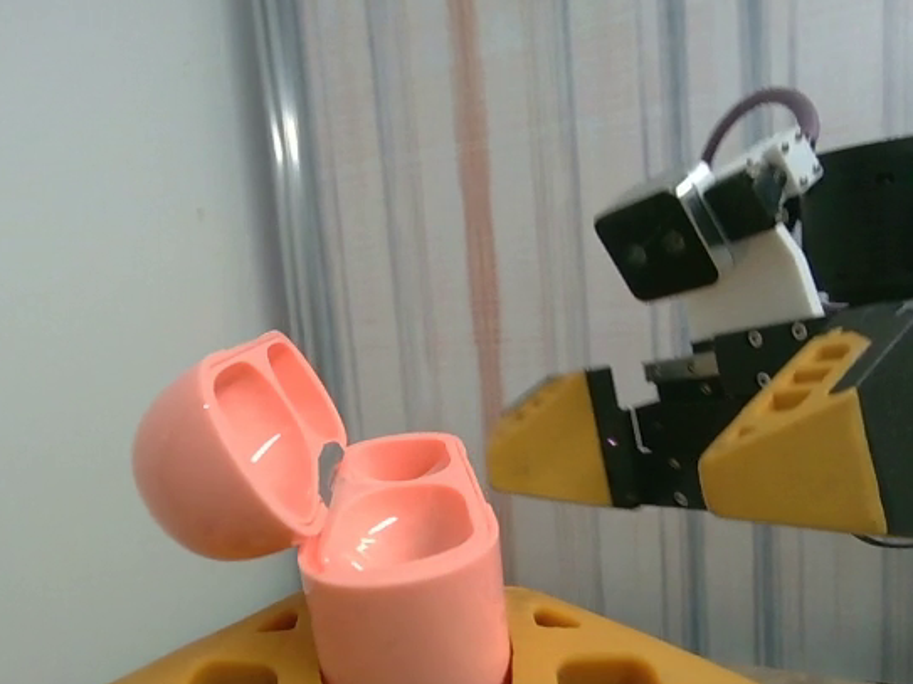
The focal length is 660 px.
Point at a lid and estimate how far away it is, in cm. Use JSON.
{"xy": [229, 444], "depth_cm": 6.0}
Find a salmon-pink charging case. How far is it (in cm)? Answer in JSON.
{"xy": [436, 605], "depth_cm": 6.1}
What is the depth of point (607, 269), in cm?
73.2
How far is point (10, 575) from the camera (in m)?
0.599
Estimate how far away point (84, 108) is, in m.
0.665
